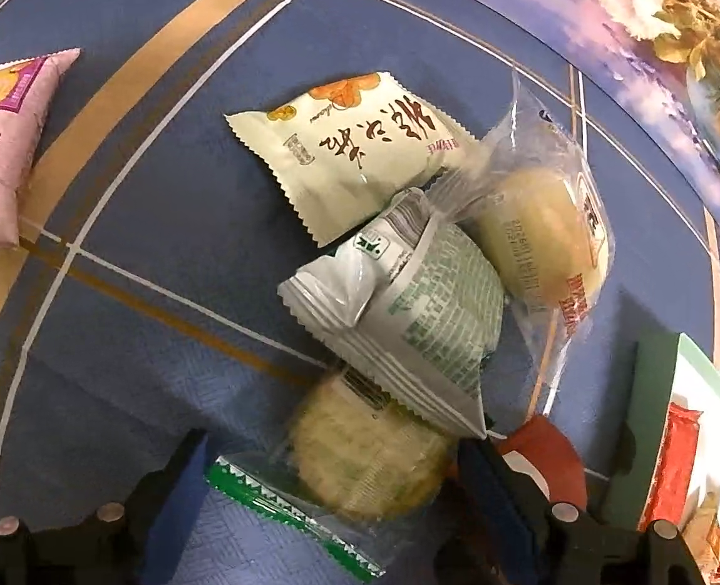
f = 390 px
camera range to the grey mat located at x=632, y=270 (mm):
Not found
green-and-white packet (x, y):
x=411, y=311
